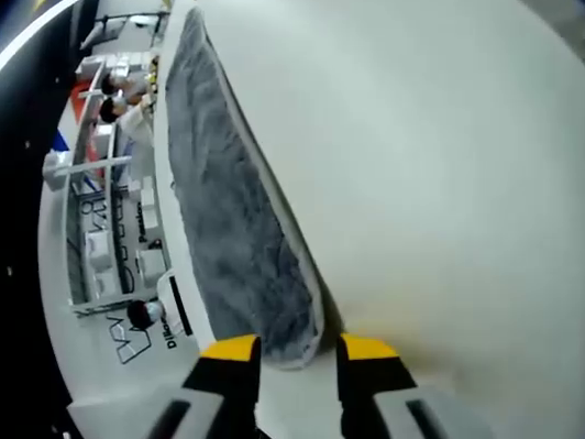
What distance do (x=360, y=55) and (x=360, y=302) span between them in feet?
0.47

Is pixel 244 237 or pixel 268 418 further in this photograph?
pixel 268 418

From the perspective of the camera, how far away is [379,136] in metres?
0.10

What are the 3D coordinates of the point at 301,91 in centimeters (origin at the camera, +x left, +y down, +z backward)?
(-0.5, -8.8, -14.3)

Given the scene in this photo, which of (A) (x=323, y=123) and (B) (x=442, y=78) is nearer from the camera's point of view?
(B) (x=442, y=78)

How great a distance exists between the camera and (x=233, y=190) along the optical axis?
0.709 ft

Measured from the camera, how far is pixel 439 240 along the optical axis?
0.09 m

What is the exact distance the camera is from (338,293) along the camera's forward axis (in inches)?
5.54

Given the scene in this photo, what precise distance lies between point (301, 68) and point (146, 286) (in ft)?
8.84

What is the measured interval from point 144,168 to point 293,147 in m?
2.66

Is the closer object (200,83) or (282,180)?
(282,180)

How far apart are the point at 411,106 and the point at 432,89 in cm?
1.3

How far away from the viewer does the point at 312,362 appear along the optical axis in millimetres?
176

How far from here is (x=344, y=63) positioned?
0.11 metres

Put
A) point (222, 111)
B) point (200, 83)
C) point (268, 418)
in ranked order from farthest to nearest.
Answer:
point (268, 418) > point (200, 83) > point (222, 111)

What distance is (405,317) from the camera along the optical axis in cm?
10.2

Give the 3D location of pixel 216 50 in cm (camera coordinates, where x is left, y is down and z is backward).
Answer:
(12.4, -26.5, -27.7)

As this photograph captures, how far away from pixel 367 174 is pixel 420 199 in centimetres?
3.1

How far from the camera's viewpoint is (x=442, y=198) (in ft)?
0.27

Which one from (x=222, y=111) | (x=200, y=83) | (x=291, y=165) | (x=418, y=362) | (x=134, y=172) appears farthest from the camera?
(x=134, y=172)

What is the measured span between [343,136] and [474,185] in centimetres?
7.4

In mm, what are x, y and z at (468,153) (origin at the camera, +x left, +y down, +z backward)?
(-69, -28, -69)

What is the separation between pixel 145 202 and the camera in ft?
7.23
